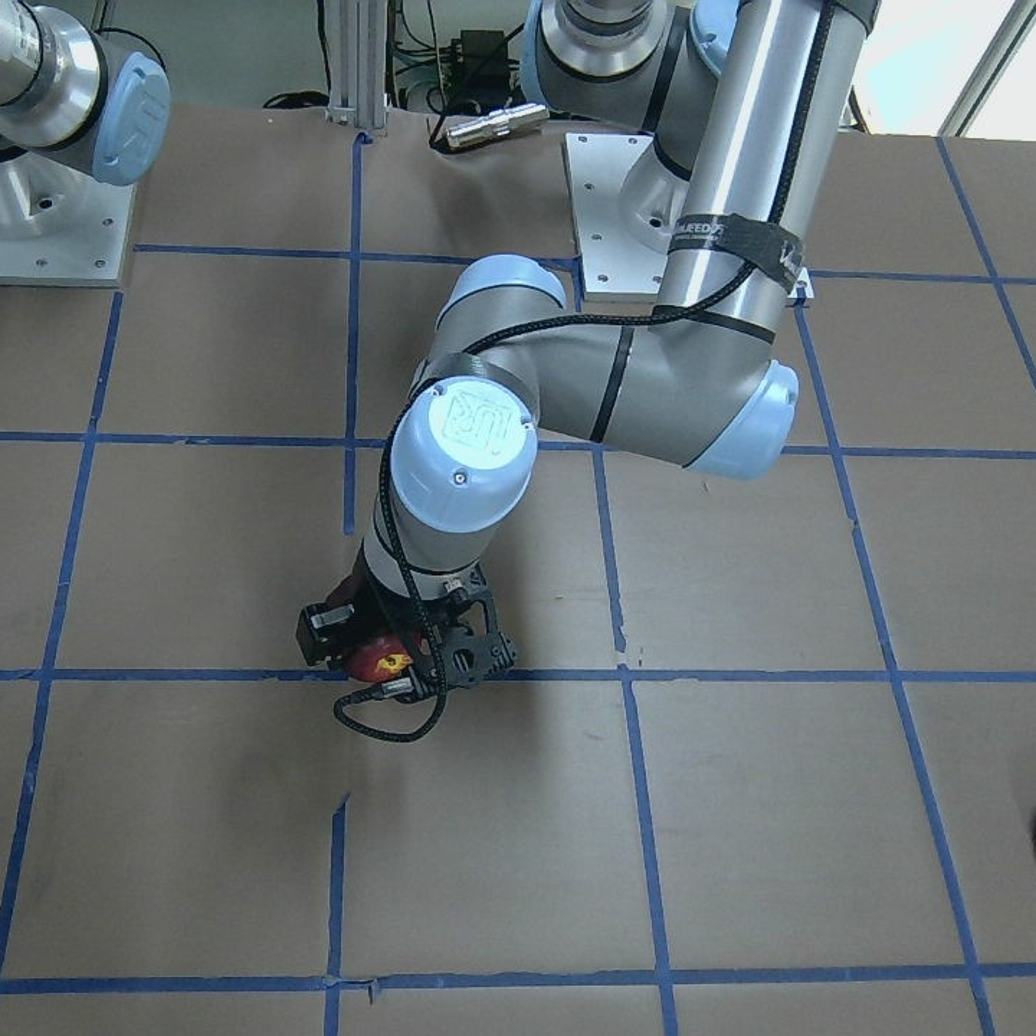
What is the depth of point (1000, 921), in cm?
77.6
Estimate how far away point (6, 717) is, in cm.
82.1
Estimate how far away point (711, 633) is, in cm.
89.2
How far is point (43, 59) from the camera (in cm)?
79.0
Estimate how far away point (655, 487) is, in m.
0.96
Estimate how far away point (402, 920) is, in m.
0.76
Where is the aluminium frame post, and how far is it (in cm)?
(357, 28), 108.7 cm
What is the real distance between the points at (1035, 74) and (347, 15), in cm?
230.3
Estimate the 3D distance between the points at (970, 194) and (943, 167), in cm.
5.0
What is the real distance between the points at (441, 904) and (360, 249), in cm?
68.2
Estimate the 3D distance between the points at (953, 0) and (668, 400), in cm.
293.0
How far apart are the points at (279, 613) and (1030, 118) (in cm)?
260.6
